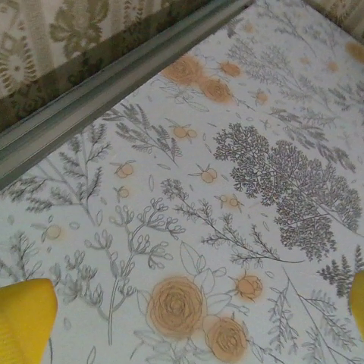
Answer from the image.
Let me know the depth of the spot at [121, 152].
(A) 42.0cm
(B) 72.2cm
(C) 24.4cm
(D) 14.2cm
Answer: (C) 24.4cm
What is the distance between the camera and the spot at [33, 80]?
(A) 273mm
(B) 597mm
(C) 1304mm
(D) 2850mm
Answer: (A) 273mm
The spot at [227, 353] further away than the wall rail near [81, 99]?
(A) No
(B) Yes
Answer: (A) No
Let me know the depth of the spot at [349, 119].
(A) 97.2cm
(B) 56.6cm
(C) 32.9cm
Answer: (C) 32.9cm
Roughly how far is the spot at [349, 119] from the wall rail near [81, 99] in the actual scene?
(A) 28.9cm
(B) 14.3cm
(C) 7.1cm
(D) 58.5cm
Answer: (A) 28.9cm
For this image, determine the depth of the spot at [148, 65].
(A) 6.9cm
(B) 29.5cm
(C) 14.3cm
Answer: (B) 29.5cm
